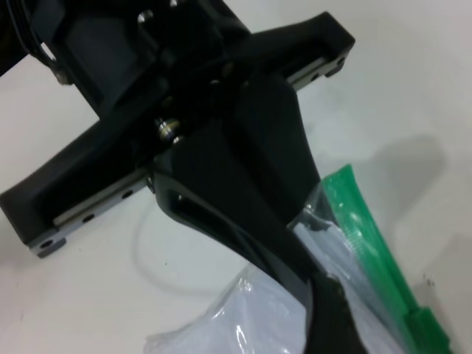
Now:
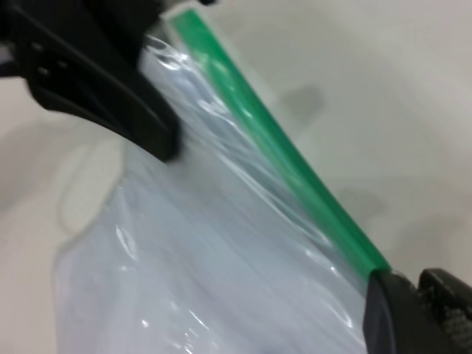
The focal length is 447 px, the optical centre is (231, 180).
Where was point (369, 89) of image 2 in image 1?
out of view
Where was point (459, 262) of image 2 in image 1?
out of view
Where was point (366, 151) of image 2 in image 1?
out of view
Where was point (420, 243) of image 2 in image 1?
out of view
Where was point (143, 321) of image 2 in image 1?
out of view
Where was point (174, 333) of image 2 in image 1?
out of view
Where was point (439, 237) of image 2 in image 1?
out of view
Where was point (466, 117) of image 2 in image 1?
out of view
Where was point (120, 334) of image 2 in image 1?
out of view
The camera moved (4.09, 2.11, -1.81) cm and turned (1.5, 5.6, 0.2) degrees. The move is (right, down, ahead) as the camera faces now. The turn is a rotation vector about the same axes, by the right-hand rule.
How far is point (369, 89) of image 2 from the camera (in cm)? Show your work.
In image 1: out of view, so can't triangulate
Depth by eye ~ 26.5 cm
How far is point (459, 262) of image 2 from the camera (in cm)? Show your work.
In image 1: out of view, so can't triangulate
Depth by eye ~ 19.5 cm
